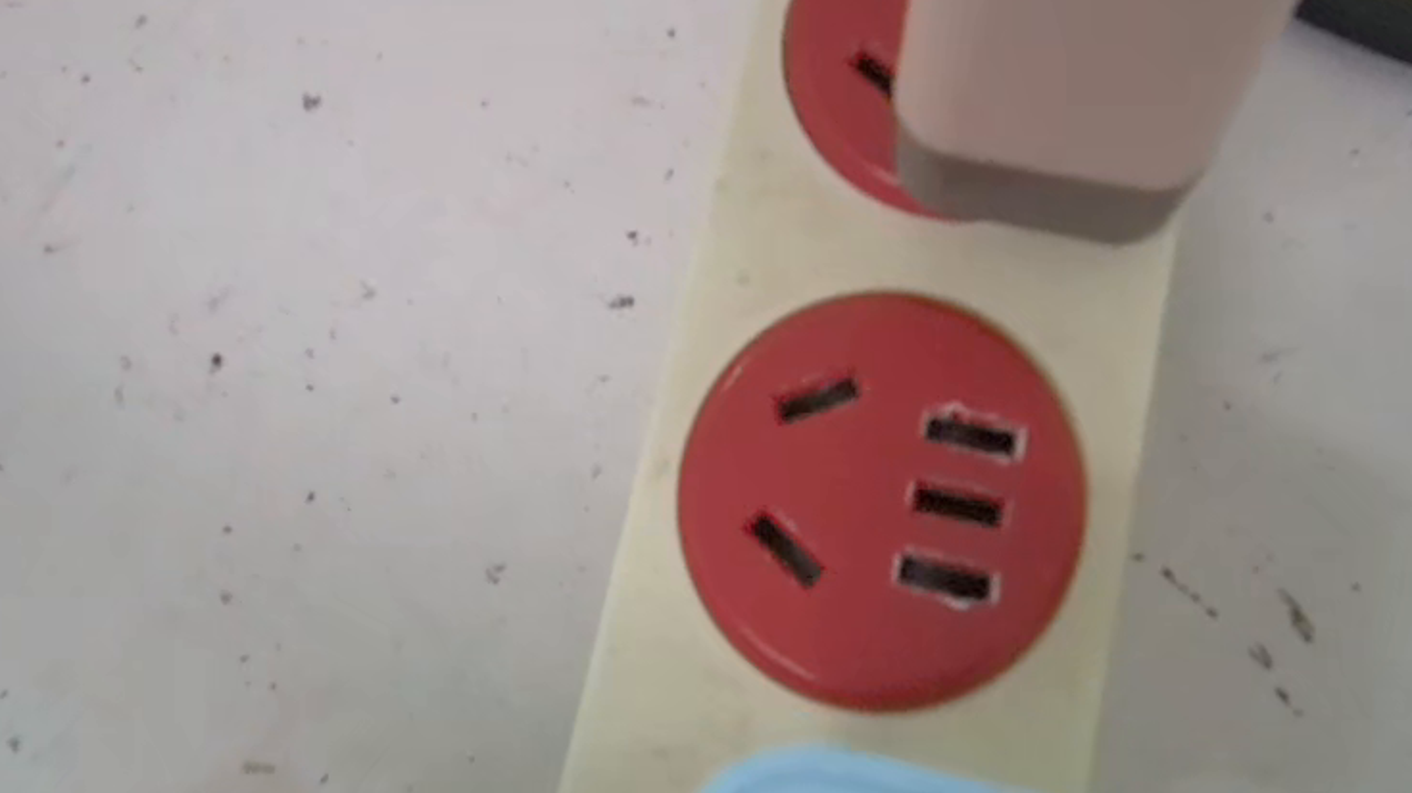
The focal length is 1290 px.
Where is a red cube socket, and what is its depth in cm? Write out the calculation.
Position in the image: (882, 452)
Endpoints: (737, 648), (1027, 357)
Apparent span = sqrt((1027 - 737)**2 + (648 - 357)**2) = 411 px
True span ~ 3.6 cm
Distance from the camera = focal length * true span / apparent span = 1290 * 3.6 / 411 = 11.3 cm
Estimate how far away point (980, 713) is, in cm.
11.3
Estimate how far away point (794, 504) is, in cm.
11.8
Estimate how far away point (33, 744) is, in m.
0.153
